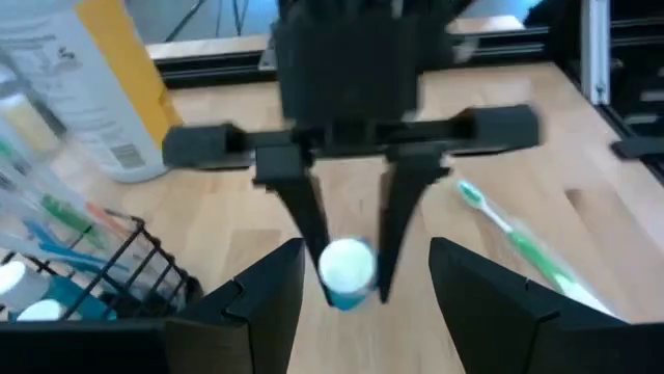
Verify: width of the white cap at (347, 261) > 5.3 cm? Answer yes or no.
no

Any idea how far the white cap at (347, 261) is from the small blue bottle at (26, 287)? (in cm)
roughly 20.3 cm

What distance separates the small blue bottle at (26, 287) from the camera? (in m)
roughly 0.197 m

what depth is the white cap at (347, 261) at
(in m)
roughly 0.127 m

